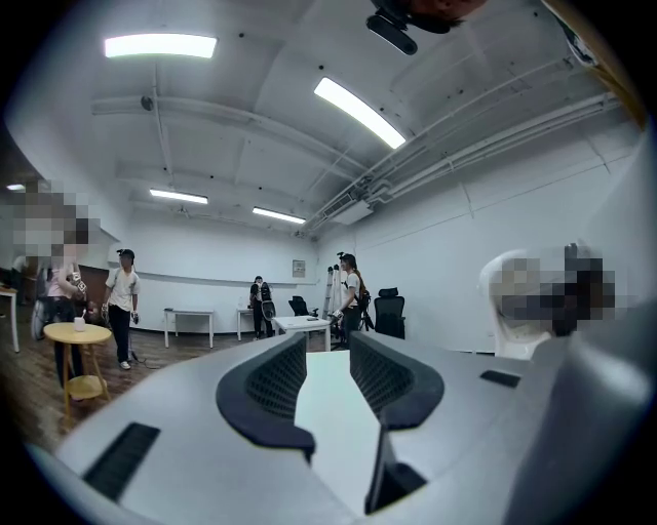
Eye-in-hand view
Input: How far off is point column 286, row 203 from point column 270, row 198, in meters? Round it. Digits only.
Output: 0.4
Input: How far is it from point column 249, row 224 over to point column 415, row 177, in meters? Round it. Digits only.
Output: 4.1
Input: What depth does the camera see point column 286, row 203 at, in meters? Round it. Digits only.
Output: 3.7
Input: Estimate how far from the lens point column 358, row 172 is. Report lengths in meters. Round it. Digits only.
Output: 3.0
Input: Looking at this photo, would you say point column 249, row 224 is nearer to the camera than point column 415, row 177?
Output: Nope.
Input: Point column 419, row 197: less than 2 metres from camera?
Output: Nope.
